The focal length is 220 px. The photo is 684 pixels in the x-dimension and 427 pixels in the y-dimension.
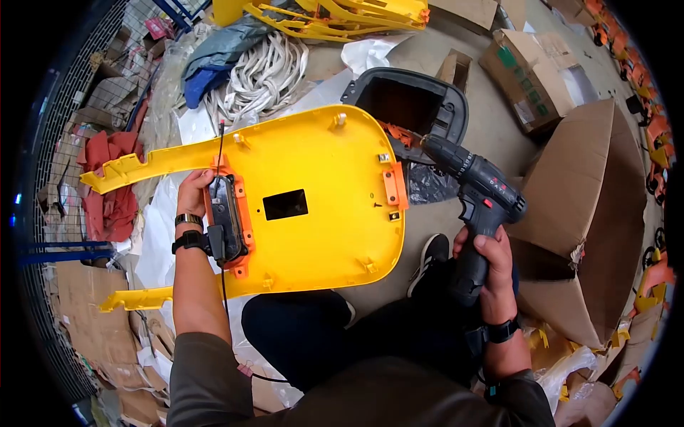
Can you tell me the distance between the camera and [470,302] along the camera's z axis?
0.839ft

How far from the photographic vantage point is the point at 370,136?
1.103 feet

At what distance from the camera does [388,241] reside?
360mm

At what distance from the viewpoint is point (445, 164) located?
0.882 feet

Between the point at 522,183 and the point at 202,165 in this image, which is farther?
the point at 522,183

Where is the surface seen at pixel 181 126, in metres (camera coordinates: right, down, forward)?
(-0.908, -0.498, 0.866)

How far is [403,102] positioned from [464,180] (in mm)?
525

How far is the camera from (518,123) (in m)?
0.705

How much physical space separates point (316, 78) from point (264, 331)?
3.184ft

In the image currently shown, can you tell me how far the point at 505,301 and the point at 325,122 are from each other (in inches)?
15.70

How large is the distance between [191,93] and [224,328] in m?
1.020

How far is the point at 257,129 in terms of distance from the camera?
1.124ft

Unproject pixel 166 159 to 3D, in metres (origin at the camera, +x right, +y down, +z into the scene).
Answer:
(-0.378, -0.119, 0.327)

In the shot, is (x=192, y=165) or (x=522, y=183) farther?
(x=522, y=183)

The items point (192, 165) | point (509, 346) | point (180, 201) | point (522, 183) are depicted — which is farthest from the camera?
point (522, 183)

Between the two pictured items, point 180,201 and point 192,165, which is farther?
point 192,165

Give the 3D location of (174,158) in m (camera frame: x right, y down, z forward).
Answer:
(-0.361, -0.122, 0.340)

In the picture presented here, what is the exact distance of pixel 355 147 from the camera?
1.159 ft

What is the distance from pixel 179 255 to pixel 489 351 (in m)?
0.559

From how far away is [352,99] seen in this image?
49.4 centimetres

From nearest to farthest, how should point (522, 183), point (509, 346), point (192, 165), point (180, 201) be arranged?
point (509, 346), point (180, 201), point (192, 165), point (522, 183)

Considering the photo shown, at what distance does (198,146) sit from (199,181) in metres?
0.074

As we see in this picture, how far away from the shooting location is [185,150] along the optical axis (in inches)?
13.41
